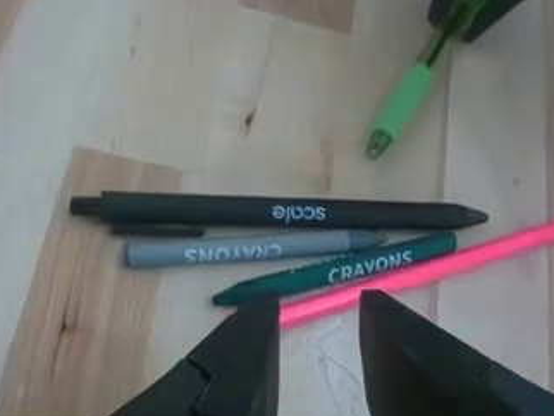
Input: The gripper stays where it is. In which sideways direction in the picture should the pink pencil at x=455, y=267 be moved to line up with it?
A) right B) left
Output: B
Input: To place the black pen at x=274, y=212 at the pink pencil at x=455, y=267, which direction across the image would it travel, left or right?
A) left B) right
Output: B
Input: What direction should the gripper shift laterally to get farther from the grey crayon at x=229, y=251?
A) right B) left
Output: A
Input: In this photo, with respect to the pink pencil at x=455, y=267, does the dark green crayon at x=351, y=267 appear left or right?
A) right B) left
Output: B
